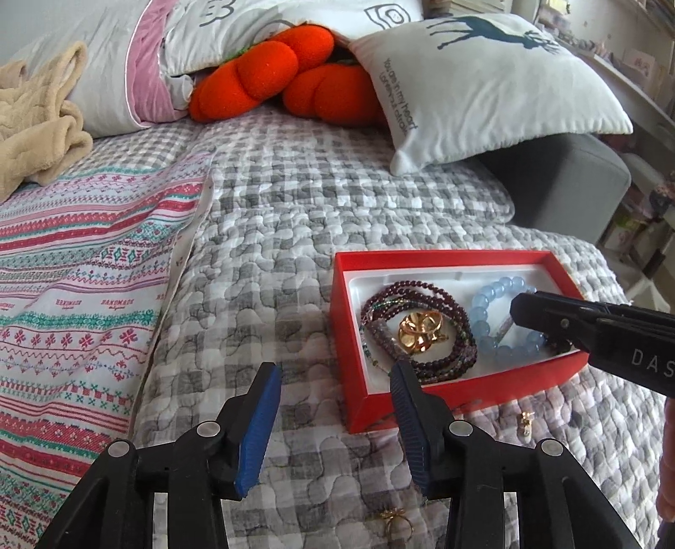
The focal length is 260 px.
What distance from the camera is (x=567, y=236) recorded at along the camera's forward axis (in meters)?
0.363

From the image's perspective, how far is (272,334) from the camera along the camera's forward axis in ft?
0.683

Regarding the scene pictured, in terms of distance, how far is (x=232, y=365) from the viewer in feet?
0.619

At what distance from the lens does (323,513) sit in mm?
131

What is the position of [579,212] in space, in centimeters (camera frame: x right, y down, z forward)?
(36.9, -10.9, 36.2)

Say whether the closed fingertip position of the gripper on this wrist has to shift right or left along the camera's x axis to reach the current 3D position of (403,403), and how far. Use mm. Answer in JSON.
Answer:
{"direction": "right", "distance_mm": 21}

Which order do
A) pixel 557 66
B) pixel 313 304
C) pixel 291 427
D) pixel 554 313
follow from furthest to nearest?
pixel 557 66
pixel 313 304
pixel 291 427
pixel 554 313

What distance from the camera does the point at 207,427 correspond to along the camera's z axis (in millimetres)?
79

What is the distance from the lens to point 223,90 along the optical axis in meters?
0.500

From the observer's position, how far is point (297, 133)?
50.7cm

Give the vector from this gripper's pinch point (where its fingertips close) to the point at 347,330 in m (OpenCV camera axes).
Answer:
(0.005, -0.011, 0.030)

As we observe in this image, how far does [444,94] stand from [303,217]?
257 millimetres

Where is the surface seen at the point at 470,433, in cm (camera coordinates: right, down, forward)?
(3.4, 3.9, 6.9)

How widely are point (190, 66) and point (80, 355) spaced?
0.690 m

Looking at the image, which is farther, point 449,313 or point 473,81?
point 473,81

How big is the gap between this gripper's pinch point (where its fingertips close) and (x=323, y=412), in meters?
0.061

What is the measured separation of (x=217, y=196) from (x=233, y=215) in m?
0.073

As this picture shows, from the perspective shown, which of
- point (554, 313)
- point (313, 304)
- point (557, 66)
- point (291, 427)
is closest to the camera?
point (554, 313)

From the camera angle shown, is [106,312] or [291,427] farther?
[106,312]

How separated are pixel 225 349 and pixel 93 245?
0.284m

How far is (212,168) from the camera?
15.20 inches

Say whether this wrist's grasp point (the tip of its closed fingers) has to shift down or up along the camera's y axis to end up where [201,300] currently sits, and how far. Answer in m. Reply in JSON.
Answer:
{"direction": "up", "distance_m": 0.022}

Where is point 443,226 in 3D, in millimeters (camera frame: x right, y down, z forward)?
(115, -63, 324)

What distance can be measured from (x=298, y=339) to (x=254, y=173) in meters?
0.269

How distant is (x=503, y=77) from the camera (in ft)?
1.020

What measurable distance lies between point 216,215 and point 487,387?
0.986 ft

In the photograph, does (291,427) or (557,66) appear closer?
(291,427)
